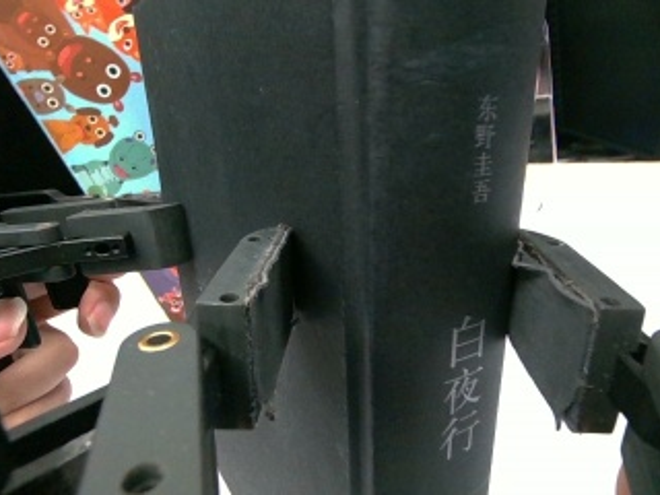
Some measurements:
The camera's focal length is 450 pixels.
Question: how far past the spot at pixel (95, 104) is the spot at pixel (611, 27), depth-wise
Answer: 106 cm

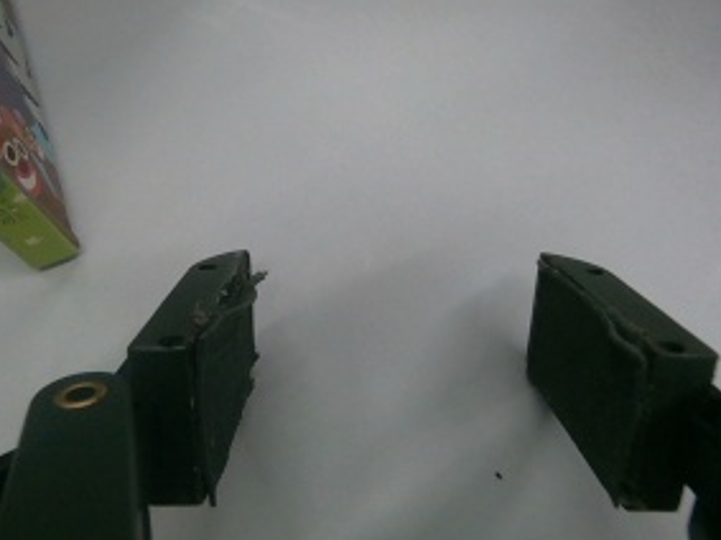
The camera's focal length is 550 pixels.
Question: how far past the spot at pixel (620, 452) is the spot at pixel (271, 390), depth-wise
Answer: 7 cm

